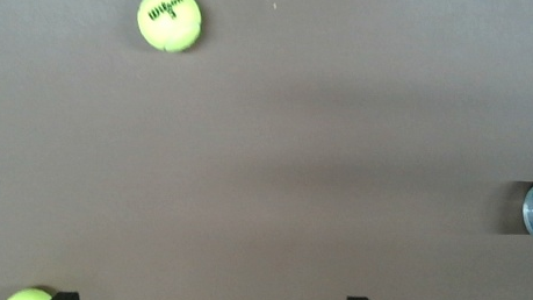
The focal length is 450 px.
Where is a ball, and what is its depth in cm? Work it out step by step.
Position in the image: (170, 18)
Endpoints: (137, 19), (200, 19)
Apparent size = 200 - 137 = 63 px
True size ≈ 6.7 cm
Depth = focal length · true size / apparent size = 450 · 6.7 / 63 = 47.9 cm
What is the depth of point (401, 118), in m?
0.57
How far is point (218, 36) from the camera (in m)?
0.54
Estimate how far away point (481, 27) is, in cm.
55.2
